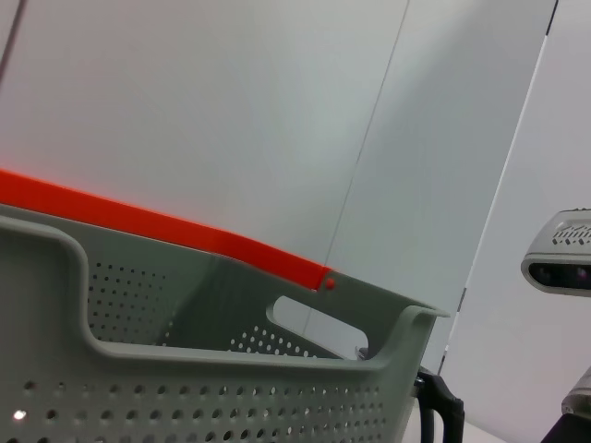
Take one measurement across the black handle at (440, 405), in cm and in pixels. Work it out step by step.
True span: about 4.1 cm
Edges: (420, 407), (463, 403)
Apparent span = sqrt((463 - 420)^2 + (407 - 403)^2) = 43 px
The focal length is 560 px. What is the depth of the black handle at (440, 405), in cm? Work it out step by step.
Depth = focal length * true span / apparent span = 560 * 4.1 / 43 = 53.4 cm
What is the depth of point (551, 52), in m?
0.921
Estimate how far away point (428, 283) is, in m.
0.859
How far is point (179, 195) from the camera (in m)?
0.510
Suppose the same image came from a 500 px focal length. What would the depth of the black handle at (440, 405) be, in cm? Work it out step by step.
Depth = focal length * true span / apparent span = 500 * 4.1 / 43 = 47.7 cm
